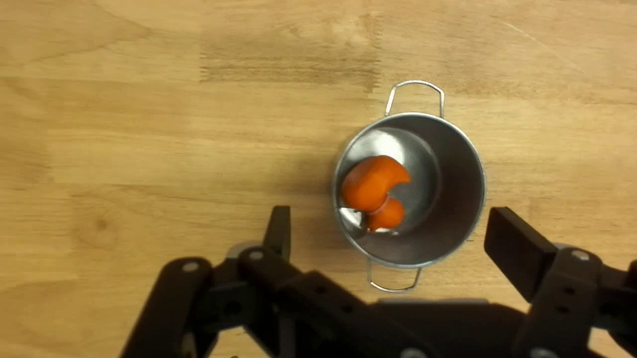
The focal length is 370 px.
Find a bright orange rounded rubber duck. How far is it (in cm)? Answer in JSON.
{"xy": [379, 172], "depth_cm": 23.9}
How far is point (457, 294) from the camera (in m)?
0.305
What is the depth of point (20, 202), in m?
0.277
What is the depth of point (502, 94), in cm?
28.6
